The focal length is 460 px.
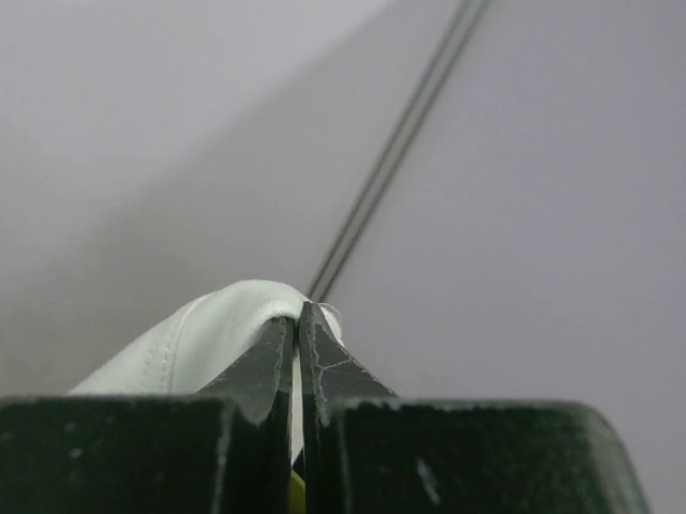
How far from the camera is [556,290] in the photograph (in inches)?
20.38

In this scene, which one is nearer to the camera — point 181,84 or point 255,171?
point 181,84

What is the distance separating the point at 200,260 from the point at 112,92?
0.263 meters

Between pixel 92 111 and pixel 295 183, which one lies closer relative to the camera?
pixel 92 111

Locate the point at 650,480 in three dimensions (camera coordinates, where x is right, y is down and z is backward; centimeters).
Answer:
(27.3, 20.0, -43.7)

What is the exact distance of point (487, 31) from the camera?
626 millimetres

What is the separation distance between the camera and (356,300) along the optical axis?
0.748 metres

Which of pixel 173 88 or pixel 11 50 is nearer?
pixel 11 50

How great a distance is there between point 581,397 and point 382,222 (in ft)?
1.179

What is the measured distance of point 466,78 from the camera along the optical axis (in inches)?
25.25

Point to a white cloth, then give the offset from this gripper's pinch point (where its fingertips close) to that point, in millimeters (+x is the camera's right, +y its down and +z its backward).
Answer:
(193, 343), offset (-34, 11, 0)

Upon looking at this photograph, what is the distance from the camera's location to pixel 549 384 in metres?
0.509

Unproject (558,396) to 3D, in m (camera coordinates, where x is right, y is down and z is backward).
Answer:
(0.223, 0.146, -0.500)

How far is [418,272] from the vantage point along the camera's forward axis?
26.09 inches

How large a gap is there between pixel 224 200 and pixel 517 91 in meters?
0.397

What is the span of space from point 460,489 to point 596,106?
57.7cm

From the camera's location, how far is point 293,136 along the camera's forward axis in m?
0.622

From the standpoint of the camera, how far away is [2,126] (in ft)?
1.450
